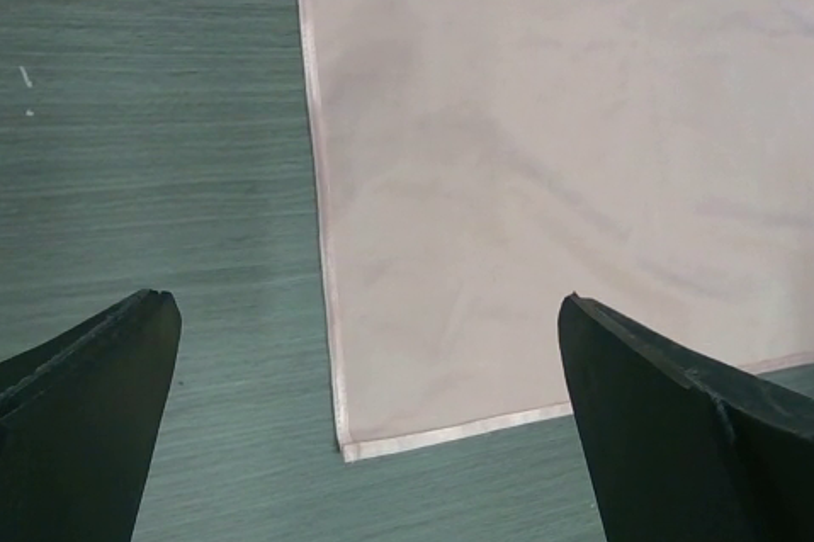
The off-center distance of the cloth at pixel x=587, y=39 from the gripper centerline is 14.1cm to the right.
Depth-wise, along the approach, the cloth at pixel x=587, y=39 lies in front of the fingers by 29.4cm.
